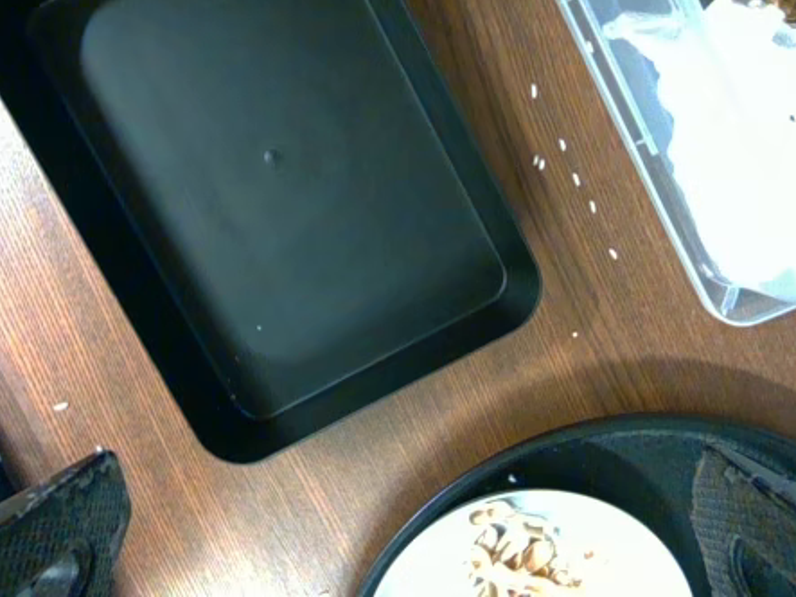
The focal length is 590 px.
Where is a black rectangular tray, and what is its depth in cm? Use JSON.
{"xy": [216, 78], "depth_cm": 30.8}
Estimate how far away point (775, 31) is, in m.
0.288
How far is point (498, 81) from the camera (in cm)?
31.4
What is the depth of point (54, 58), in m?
0.304
